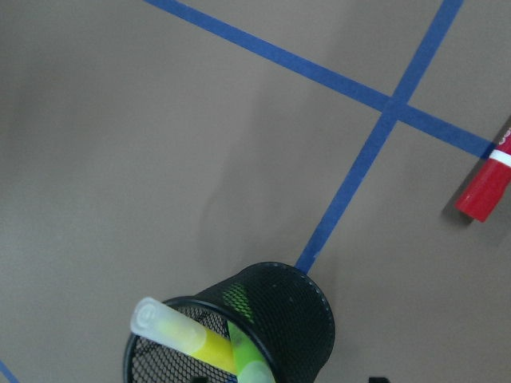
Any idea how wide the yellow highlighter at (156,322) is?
0.014 m
